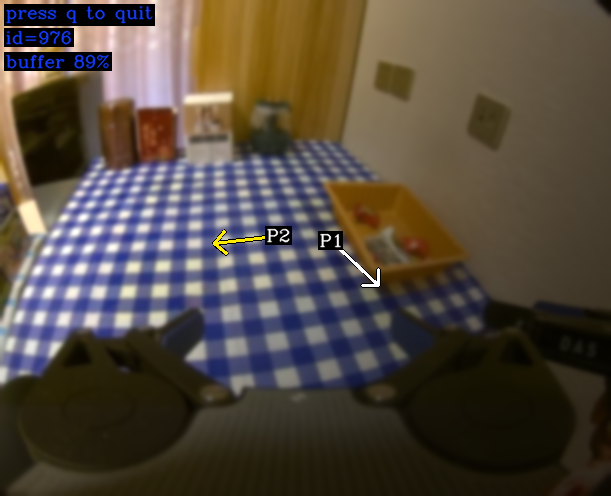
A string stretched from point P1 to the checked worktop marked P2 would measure 12 inches.
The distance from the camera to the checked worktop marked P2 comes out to 20 inches.
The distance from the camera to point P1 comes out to 19 inches.
